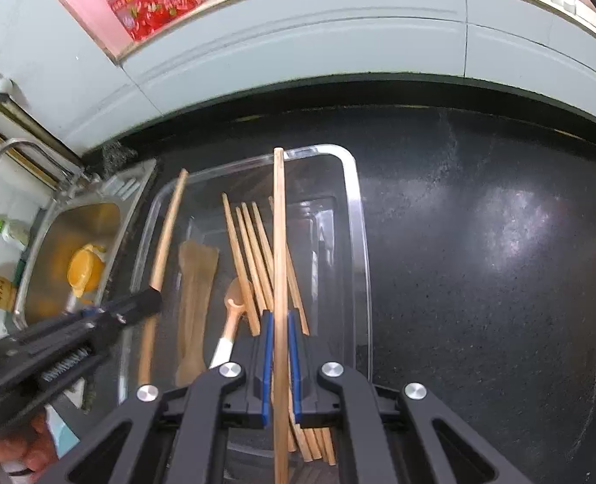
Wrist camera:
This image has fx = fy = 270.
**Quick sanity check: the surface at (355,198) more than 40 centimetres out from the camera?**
no

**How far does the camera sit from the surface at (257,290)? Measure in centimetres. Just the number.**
21.1

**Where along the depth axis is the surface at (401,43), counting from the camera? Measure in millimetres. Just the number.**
214

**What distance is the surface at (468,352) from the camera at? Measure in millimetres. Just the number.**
157

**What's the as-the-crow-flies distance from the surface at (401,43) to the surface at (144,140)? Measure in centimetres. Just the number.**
43.7

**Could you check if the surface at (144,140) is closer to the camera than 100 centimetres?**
yes

